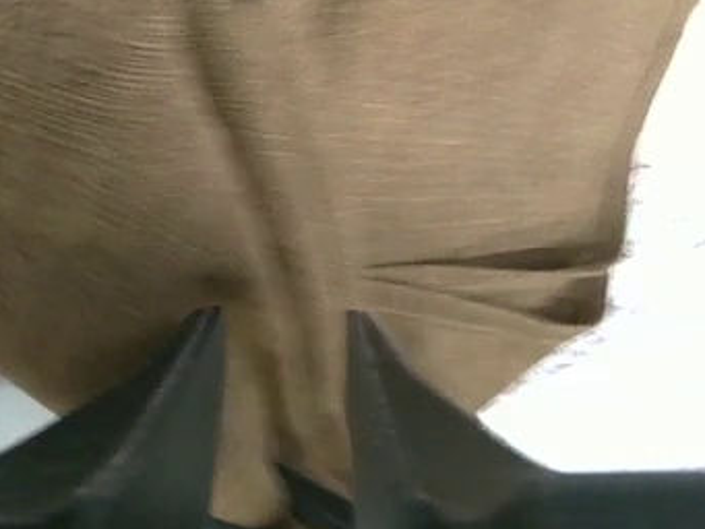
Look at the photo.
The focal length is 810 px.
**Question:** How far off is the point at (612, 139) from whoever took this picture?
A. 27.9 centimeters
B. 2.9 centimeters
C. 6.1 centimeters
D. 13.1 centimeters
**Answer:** A. 27.9 centimeters

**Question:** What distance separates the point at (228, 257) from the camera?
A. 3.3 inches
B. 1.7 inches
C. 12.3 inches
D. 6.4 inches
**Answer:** D. 6.4 inches

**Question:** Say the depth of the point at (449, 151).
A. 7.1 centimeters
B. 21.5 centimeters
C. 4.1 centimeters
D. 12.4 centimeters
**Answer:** B. 21.5 centimeters

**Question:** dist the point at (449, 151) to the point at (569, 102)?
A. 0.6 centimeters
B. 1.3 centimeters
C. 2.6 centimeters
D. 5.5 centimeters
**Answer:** D. 5.5 centimeters

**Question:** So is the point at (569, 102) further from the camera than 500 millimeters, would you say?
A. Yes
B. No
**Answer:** B. No

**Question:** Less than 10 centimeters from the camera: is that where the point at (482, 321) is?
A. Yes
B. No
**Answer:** B. No

